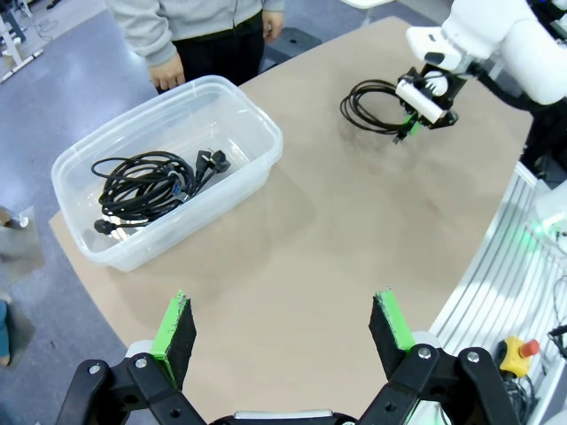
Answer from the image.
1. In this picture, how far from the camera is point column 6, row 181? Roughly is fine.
roughly 58 inches
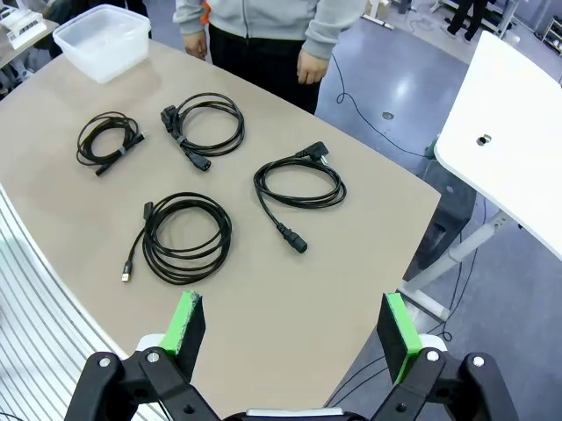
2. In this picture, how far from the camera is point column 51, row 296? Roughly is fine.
roughly 18 inches
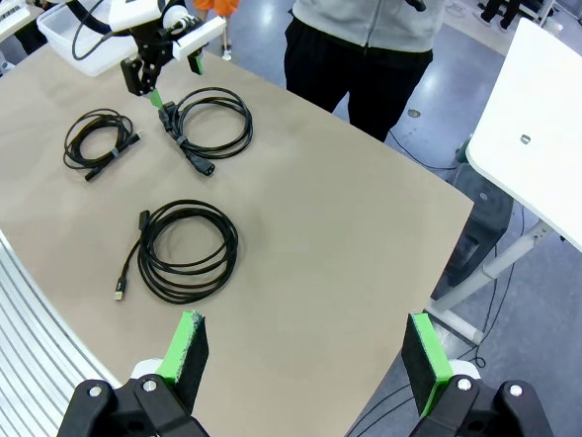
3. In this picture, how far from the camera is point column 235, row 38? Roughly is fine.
roughly 92 inches
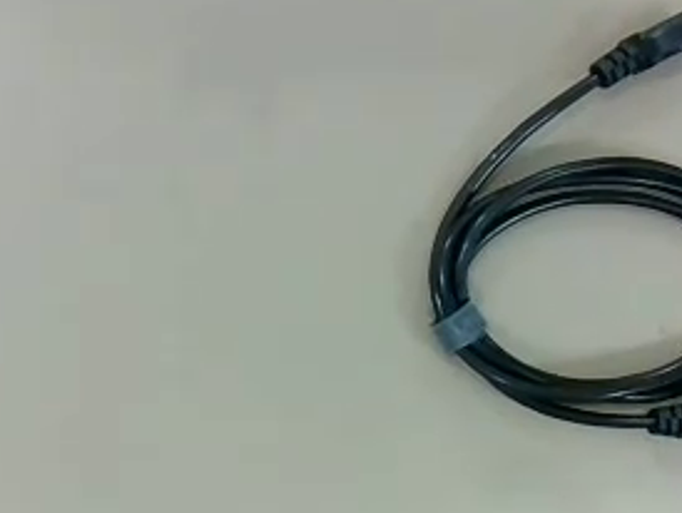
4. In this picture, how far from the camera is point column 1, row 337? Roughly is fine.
roughly 12 inches
